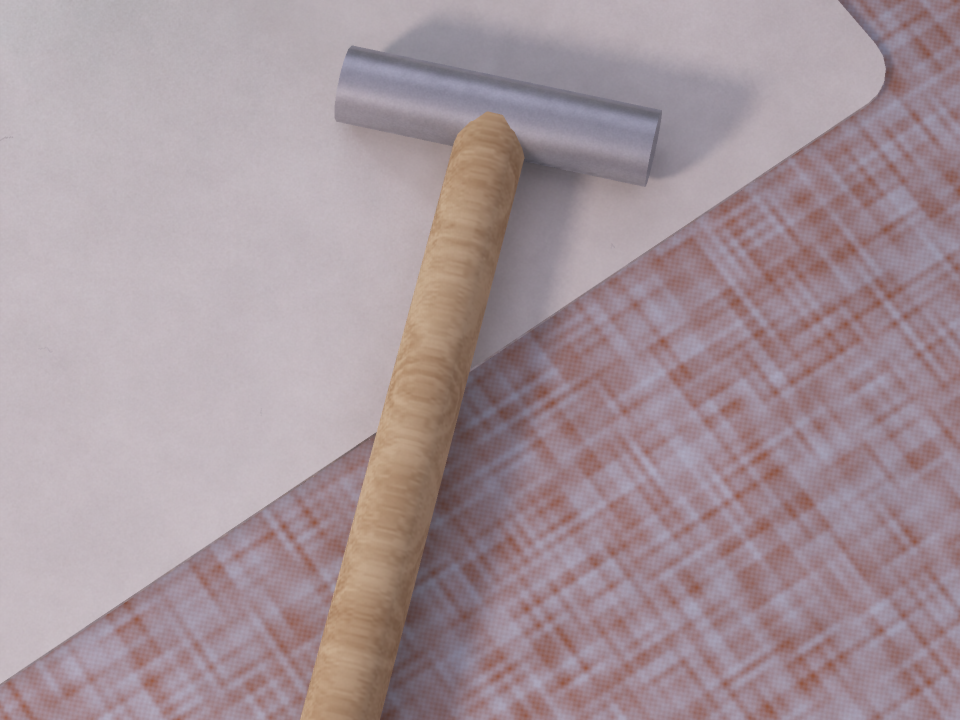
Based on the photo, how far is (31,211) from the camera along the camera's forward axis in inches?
45.73

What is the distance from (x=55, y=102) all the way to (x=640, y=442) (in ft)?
0.787

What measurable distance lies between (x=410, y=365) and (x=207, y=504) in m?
0.083

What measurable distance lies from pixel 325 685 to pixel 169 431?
0.114 meters

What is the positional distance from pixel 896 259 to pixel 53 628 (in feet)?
1.029

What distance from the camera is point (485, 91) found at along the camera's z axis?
1.149 metres

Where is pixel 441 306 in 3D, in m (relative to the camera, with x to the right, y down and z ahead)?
(-0.013, -0.018, 1.119)

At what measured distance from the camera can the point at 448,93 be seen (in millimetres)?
1148

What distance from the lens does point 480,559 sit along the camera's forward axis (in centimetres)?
111.5

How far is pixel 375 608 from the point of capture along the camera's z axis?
1080 mm

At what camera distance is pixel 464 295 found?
1.122 meters

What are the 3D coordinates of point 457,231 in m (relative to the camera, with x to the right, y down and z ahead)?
(-0.008, -0.043, 1.130)

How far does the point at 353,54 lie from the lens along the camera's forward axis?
1.156 meters

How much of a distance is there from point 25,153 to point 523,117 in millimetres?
175

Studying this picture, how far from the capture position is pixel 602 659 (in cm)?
110.1

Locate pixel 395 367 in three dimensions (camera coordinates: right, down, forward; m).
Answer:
(-0.028, 0.002, 1.119)

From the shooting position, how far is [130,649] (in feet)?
3.621

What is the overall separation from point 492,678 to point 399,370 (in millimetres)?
107
